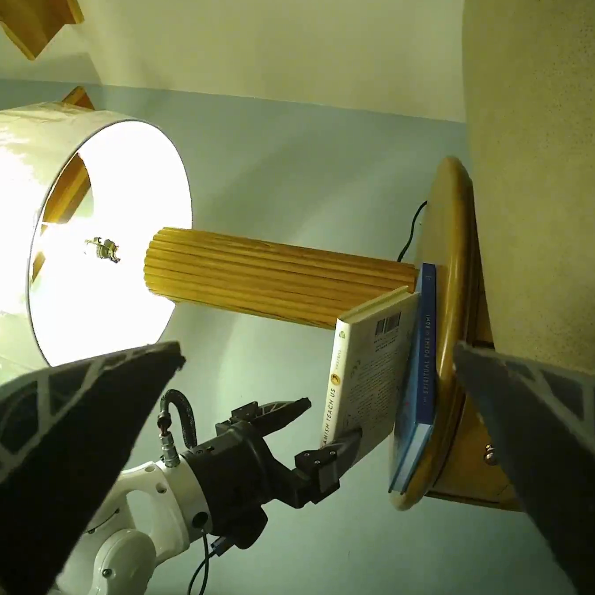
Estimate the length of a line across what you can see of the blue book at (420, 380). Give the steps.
Actual span: about 22.5 cm
Opposite edges: (403, 491), (436, 280)
Apparent span = sqrt((436 - 403)^2 + (491 - 280)^2) = 214 px
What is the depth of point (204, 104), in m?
1.47
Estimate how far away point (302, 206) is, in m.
1.21
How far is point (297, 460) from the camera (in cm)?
37.2
